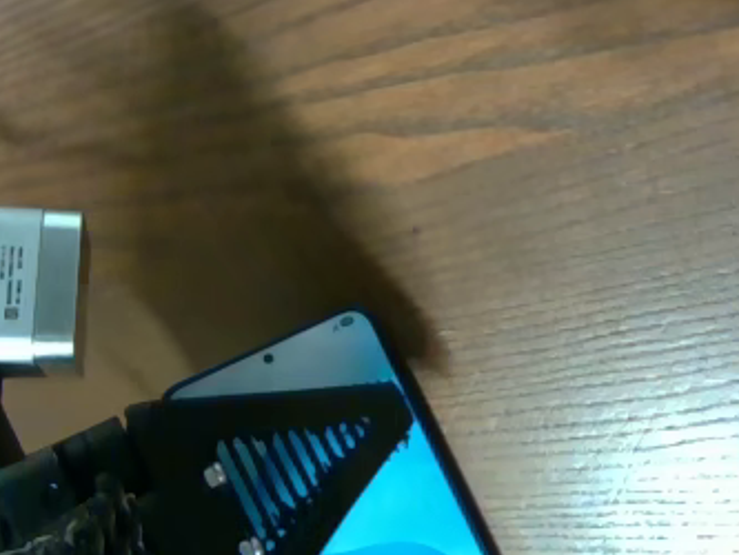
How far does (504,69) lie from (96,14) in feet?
0.589

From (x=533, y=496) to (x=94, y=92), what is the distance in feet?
0.777

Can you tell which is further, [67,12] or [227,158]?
[67,12]

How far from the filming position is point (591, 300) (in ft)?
0.697

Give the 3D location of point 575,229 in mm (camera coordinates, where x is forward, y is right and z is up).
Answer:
(212, 63, 14)

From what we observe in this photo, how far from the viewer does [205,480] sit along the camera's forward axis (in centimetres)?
19.1

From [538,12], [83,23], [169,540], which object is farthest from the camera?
[83,23]

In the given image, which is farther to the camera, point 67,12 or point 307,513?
point 67,12

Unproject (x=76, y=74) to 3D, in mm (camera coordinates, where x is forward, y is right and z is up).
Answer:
(318, -119, 84)

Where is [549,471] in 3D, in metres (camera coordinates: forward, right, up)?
(0.229, 0.059, -0.063)

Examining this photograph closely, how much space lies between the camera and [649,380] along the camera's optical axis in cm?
20.7

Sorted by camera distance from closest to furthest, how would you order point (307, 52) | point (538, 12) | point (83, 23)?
1. point (538, 12)
2. point (307, 52)
3. point (83, 23)

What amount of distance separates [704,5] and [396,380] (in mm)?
148

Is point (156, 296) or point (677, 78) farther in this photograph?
point (156, 296)

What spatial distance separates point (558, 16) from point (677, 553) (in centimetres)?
16.6

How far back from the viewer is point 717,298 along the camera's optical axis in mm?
192

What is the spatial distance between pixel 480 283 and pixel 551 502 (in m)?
0.076

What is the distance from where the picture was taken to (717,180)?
7.38 inches

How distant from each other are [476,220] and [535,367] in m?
0.051

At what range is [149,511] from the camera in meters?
0.183

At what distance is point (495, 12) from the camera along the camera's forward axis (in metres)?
0.215

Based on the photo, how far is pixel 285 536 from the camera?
0.645 feet

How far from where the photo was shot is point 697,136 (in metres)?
0.189
